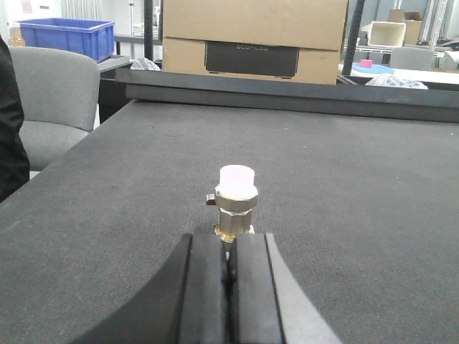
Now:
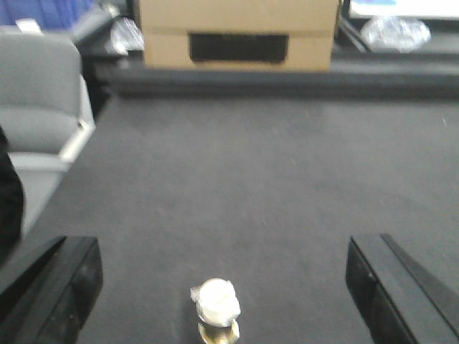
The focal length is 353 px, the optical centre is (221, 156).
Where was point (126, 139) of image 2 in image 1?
[139, 125]
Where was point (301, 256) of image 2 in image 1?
[317, 204]
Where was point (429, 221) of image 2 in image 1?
[447, 190]
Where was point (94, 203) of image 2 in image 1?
[104, 159]
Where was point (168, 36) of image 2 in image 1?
[187, 44]
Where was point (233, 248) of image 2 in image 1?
hidden
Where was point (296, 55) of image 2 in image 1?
[305, 70]
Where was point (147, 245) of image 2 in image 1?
[156, 187]
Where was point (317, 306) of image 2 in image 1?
[336, 237]
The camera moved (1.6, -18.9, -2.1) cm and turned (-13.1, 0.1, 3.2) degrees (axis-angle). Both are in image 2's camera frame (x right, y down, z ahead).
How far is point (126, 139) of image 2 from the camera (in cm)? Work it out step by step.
In image 1: (139, 125)
Lens distortion: small
Without the rotation = (139, 125) rotated by (13.1, -0.1, -3.2) degrees = (131, 46)
Disparity in y = 46 - 139 = -93 px
Pixels from centre = 46 - 156 = -110 px
Depth = (focal length × move down - pixels from centre × move ahead) / disparity = (353 × (-18.9) - (-110) × (-2.1)) / (-93) = (-6671.7 - 231) / (-93) = -6902.7 / (-93) = 74.2 cm
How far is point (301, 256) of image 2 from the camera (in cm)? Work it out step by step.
In image 1: (317, 204)
Lens distortion: small
Without the rotation = (317, 204) rotated by (13.1, -0.1, -3.2) degrees = (316, 118)
Disparity in y = 118 - 256 = -138 px
Pixels from centre = 118 - 156 = -38 px
Depth = (focal length × move down - pixels from centre × move ahead) / disparity = (353 × (-18.9) - (-38) × (-2.1)) / (-138) = (-6671.7 - 79.8) / (-138) = -6751.5 / (-138) = 48.9 cm
